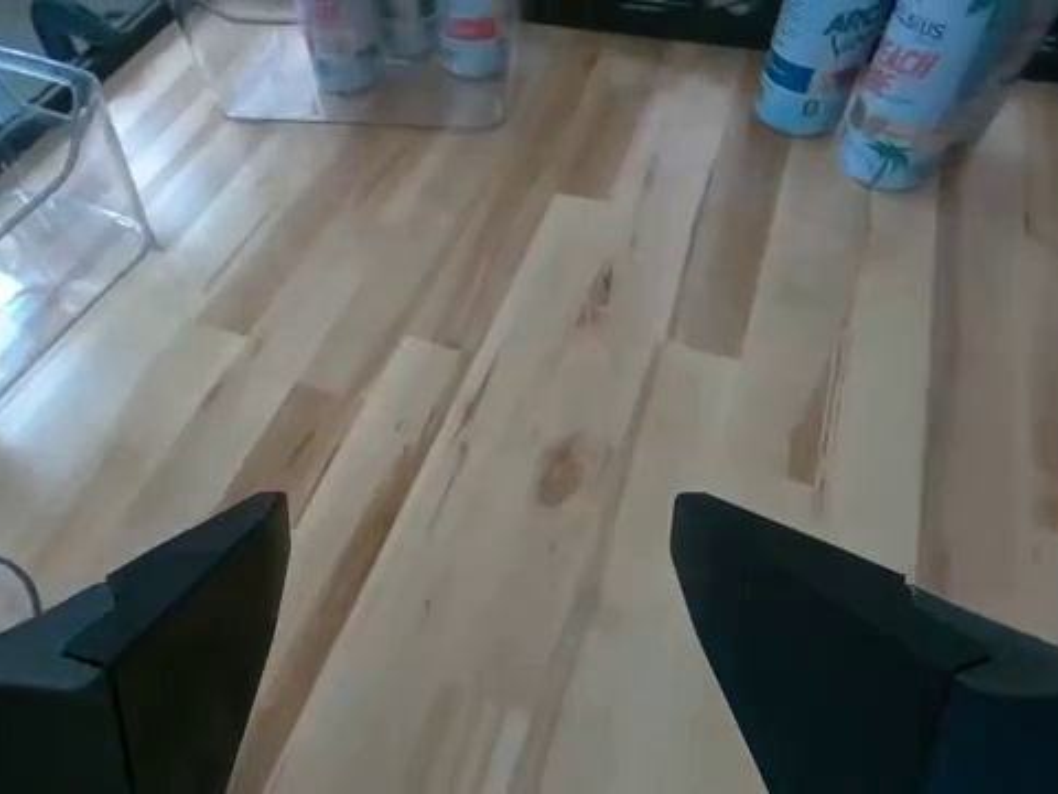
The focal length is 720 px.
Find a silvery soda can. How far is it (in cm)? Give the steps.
Position in the image: (360, 54)
Edges: (309, 47), (380, 47)
Span in pixels = 380 - 309 = 71 px
True span ≈ 5.3 cm
Distance from the camera = focal length * true span / span in pixels = 720 * 5.3 / 71 = 53.7 cm
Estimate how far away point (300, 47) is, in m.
0.597
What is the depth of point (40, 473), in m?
0.379
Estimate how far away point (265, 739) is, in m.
0.291
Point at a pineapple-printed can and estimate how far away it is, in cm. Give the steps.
Position in the image: (933, 62)
Edges: (873, 62), (966, 103)
Span in pixels = sqrt((966 - 873)^2 + (103 - 62)^2) = 102 px
True span ≈ 5.4 cm
Distance from the camera = focal length * true span / span in pixels = 720 * 5.4 / 102 = 38.1 cm
